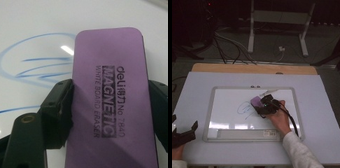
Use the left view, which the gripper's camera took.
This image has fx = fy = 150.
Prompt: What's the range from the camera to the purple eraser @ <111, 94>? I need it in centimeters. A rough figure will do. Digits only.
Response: 8

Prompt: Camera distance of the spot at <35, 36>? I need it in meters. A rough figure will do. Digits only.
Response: 0.16

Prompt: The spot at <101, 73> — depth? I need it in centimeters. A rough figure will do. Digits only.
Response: 9

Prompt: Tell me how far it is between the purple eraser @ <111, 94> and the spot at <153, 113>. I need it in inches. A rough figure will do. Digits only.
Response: 1

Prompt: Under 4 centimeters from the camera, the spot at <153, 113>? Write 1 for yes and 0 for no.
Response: 0

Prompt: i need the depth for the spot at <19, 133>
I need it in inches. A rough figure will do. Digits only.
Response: 2

